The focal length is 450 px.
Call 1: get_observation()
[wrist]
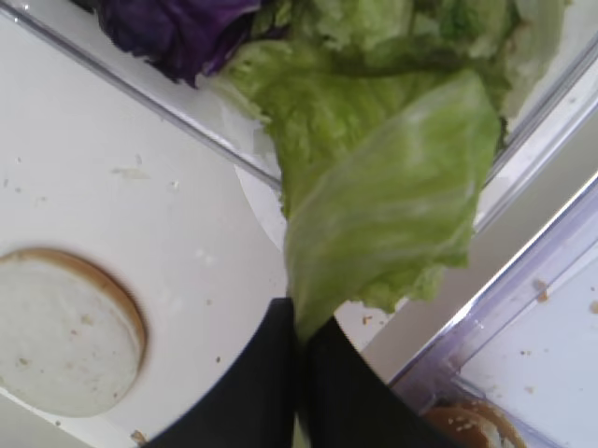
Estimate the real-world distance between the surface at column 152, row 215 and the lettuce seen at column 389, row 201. ~0.143 metres
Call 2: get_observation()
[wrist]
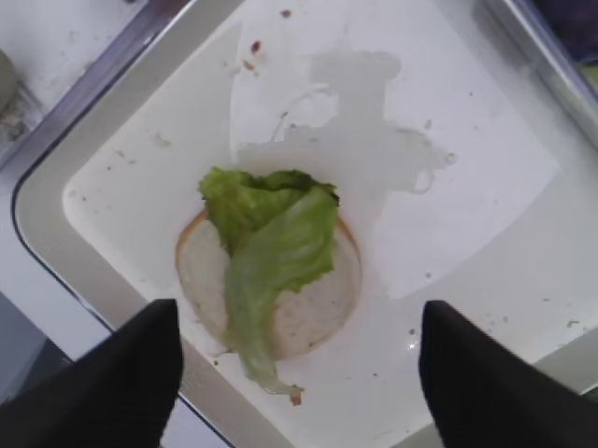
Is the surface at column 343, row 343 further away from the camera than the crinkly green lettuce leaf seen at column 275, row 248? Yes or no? Yes
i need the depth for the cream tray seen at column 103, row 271 ~0.249 metres
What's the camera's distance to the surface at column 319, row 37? ~0.207 metres
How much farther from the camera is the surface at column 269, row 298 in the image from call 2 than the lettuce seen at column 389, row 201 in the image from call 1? 0.109 metres
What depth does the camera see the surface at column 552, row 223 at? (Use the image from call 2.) ~0.220 metres
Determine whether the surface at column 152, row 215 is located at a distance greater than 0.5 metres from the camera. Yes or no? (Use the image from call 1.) No
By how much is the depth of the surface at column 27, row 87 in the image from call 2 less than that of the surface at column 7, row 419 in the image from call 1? 0.037 metres
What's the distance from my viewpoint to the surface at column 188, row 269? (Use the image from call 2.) ~0.235 metres
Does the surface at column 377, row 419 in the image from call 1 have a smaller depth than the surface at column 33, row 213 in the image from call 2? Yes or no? Yes
